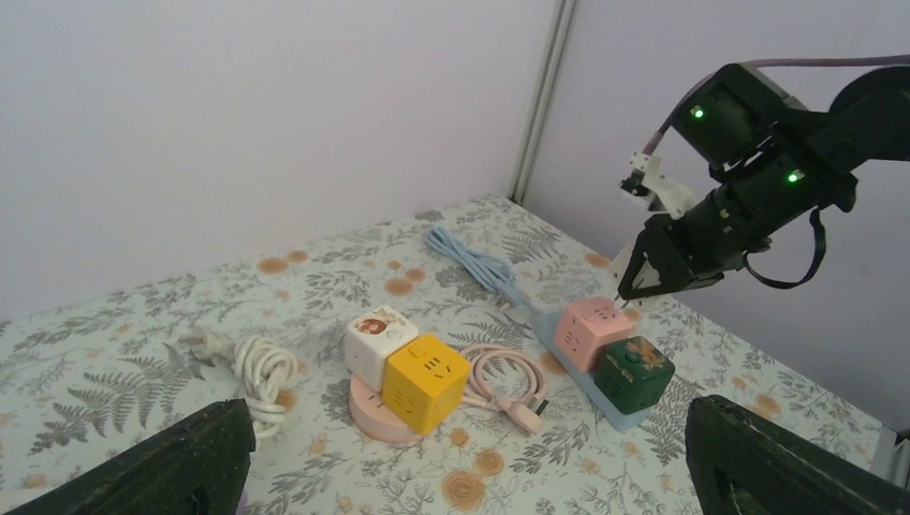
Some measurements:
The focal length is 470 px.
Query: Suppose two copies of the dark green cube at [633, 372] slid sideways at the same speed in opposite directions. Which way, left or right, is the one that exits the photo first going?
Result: right
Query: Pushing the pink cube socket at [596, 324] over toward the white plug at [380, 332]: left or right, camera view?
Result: left
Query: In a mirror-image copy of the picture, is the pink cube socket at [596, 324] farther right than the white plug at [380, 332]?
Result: no
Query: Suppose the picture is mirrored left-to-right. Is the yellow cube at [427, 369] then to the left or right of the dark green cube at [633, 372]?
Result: right
